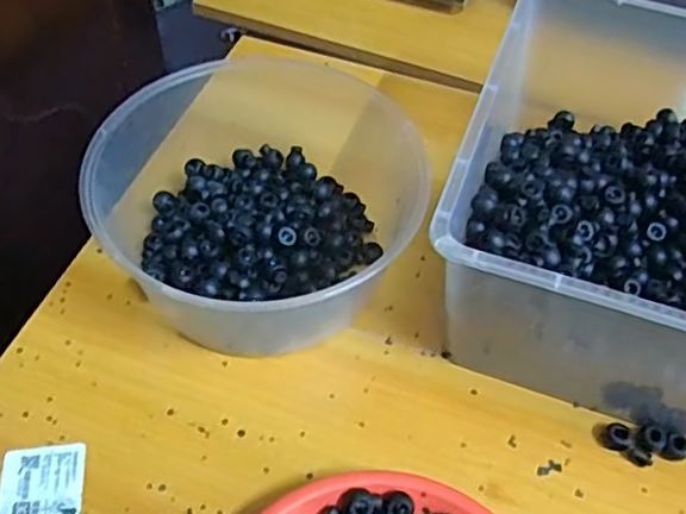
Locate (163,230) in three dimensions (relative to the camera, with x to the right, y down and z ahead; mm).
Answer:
(-137, -20, 558)

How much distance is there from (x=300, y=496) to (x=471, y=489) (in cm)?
10.9

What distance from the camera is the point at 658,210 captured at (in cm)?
54.4

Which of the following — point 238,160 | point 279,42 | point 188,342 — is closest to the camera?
point 188,342

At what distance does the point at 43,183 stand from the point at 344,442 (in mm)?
367

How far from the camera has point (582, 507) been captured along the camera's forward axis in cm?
45.7

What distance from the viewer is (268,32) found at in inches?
29.01

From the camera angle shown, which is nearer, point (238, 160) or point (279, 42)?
point (238, 160)

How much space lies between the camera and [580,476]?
18.46 inches

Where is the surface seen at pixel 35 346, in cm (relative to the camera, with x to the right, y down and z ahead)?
(-21.5, 6.3, 51.0)

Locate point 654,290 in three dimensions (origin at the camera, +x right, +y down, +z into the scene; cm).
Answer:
(22.2, 2.4, 52.2)

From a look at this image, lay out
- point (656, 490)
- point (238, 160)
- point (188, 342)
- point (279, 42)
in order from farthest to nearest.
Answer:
point (279, 42) > point (238, 160) > point (188, 342) > point (656, 490)

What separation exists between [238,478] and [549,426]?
0.208 metres

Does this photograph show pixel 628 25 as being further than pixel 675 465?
Yes

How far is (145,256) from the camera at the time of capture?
549 mm

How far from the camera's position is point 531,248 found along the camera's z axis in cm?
48.8

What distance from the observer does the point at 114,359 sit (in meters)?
0.511

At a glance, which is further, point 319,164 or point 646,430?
point 319,164

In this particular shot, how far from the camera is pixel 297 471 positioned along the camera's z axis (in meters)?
0.464

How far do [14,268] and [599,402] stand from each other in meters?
0.505

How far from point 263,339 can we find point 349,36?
0.386 metres

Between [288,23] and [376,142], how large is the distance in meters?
0.234

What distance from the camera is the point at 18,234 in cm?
64.8
